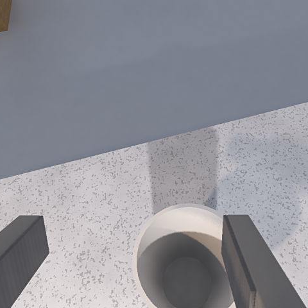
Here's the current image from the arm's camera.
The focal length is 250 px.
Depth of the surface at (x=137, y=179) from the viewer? 32.5 cm
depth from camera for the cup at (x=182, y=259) 26.1 cm
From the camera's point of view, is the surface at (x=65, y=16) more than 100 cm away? yes
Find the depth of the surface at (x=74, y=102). 169.2 cm
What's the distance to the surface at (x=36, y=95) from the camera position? 175.9 cm
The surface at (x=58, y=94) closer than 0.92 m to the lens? no
